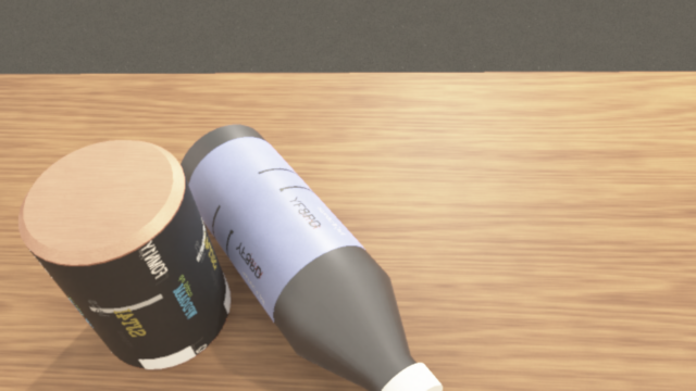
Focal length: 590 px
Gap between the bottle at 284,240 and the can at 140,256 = 0.005 m
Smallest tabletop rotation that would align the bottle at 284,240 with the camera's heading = 31°
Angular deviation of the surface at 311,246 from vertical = 88°
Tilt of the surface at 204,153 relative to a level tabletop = 23°
